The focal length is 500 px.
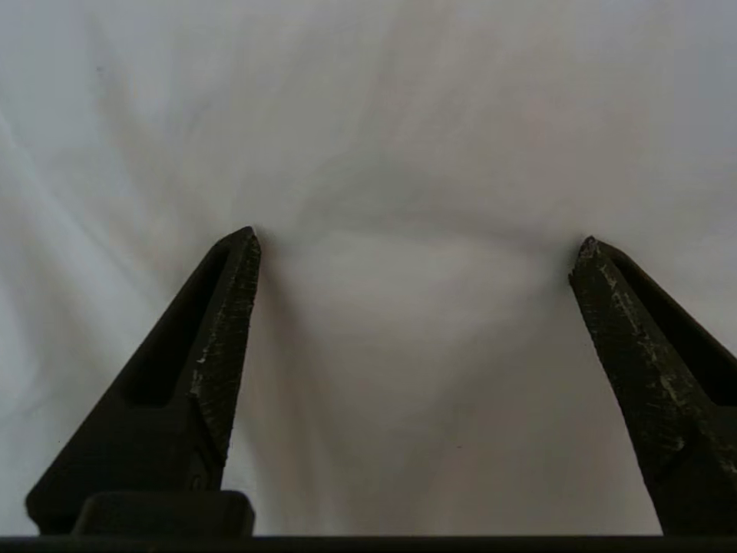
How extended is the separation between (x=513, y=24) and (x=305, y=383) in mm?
100

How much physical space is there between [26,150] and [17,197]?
1.2cm

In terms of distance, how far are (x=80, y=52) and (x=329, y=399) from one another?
4.10 inches

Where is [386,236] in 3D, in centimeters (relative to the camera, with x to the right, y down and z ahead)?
(0.4, -1.0, 12.2)

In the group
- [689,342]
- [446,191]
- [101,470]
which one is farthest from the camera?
[446,191]

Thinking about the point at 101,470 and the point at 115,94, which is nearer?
the point at 101,470

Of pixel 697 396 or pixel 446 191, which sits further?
pixel 446 191

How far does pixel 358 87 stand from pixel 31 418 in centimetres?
12.1

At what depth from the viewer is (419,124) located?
11.4 cm

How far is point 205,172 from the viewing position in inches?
4.71

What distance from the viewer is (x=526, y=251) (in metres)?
0.121

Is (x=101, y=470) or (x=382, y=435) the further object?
(x=382, y=435)

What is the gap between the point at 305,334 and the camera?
0.128 metres

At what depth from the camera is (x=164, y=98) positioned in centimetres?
11.8

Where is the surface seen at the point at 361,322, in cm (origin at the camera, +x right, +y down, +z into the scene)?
(-0.2, 1.1, 12.4)

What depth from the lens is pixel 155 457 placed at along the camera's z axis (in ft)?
0.219

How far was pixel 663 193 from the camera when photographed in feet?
0.376

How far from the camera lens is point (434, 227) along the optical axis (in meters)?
0.120

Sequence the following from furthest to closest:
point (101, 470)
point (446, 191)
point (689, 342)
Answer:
1. point (446, 191)
2. point (689, 342)
3. point (101, 470)

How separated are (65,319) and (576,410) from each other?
0.132m

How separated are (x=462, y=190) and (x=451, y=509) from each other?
8.7 cm

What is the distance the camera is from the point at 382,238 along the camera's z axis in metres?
0.122

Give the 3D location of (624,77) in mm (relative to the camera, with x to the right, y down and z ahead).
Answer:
(57, -45, 110)
